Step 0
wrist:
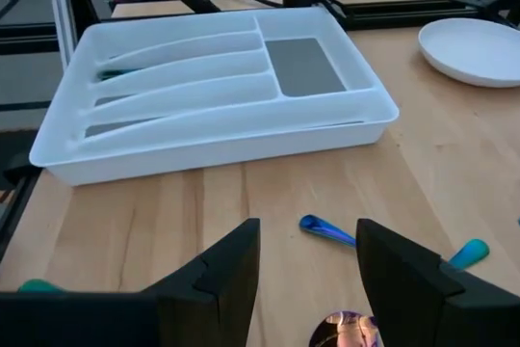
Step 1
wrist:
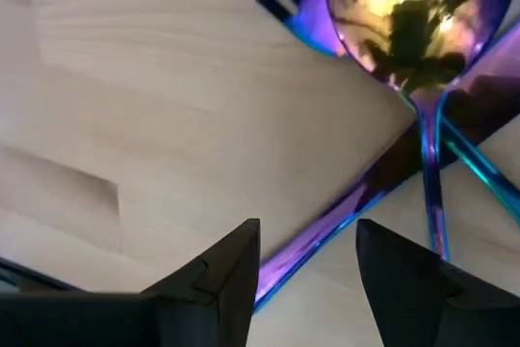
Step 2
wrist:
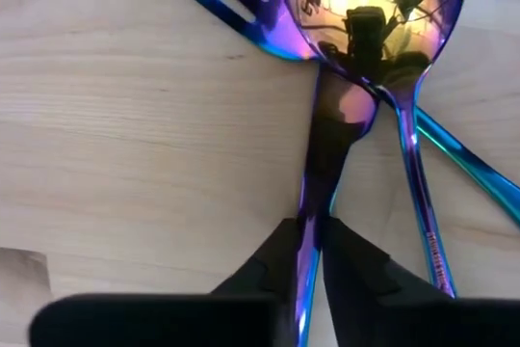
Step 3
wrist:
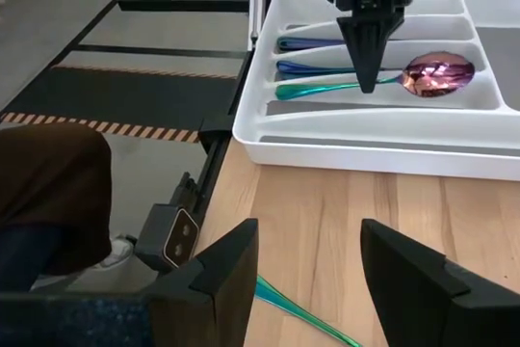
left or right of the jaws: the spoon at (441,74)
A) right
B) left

A) right

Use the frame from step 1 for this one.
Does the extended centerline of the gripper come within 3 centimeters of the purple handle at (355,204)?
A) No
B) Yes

B) Yes

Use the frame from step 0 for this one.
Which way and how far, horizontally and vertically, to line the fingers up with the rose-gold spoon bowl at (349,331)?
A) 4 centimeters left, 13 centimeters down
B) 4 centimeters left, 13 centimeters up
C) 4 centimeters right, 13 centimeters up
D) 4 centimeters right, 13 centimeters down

D) 4 centimeters right, 13 centimeters down

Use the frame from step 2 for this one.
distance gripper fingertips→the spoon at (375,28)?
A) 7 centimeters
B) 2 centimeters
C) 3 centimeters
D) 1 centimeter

A) 7 centimeters

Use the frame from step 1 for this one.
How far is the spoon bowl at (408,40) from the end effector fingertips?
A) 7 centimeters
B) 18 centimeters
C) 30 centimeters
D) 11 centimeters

A) 7 centimeters

